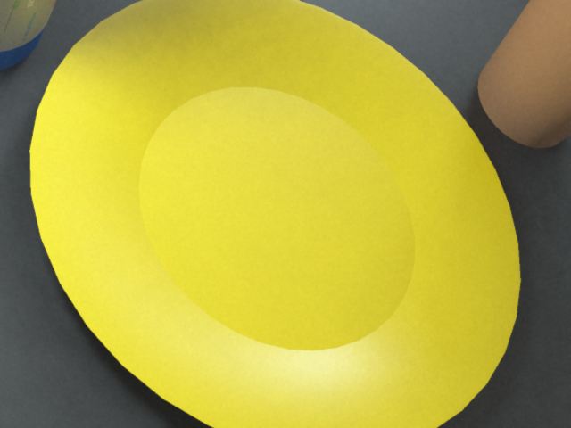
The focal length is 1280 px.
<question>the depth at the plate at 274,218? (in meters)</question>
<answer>0.572</answer>
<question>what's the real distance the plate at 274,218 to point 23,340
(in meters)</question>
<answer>0.131</answer>
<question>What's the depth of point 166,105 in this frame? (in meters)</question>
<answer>0.577</answer>
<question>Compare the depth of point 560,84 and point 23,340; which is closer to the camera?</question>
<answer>point 23,340</answer>
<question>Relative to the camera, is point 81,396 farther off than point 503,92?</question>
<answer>No</answer>
